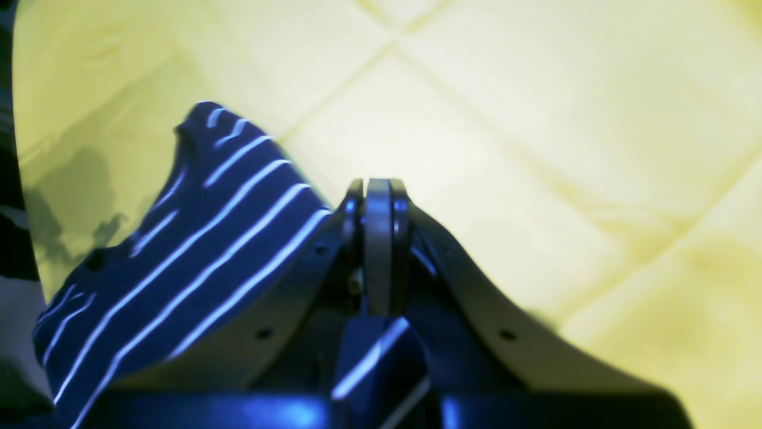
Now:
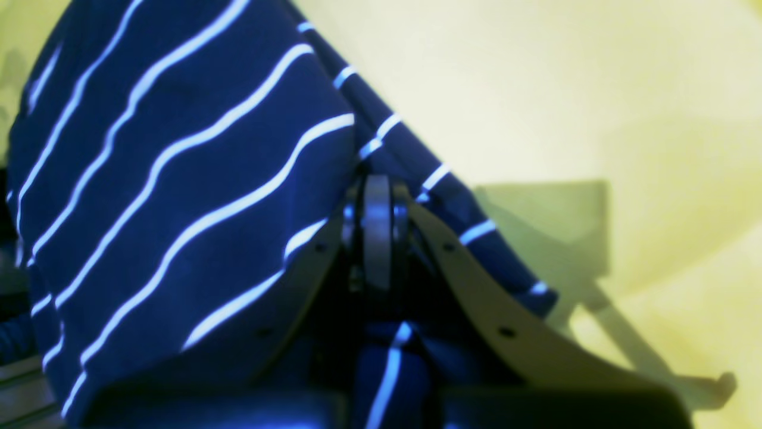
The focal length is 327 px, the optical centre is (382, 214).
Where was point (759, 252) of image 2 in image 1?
[559, 310]
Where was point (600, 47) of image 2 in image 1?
[464, 213]
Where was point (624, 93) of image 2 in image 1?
[479, 234]
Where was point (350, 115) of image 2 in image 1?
hidden
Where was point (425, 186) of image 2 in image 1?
hidden
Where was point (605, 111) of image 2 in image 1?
[472, 243]
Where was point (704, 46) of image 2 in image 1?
[509, 212]
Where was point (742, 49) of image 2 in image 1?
[525, 212]
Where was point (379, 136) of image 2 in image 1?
hidden
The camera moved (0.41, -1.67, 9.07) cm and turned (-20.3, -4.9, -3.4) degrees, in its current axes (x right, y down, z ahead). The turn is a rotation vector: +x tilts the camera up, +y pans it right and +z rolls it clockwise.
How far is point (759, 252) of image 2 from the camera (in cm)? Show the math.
Match in image 1: (559, 310)
Lens distortion: too large to triangulate
Depth by eye ≈ 9.4 cm
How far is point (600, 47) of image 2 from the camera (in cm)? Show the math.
Match in image 1: (464, 213)
Lens distortion: small
Without the rotation = (464, 213) rotated by (20.3, 4.9, 3.4) degrees = (505, 97)
Shift in x = 505 − 600 = -95 px
Pixels from centre = 505 − 382 = 123 px
Depth = (focal length × move right − pixels from centre × move ahead) ÷ shift = (327 × 0.41 − 123 × 9.07) ÷ (-95) = (134.07 − 1115.61) ÷ (-95) = -981.54 ÷ (-95) = 10.3 cm
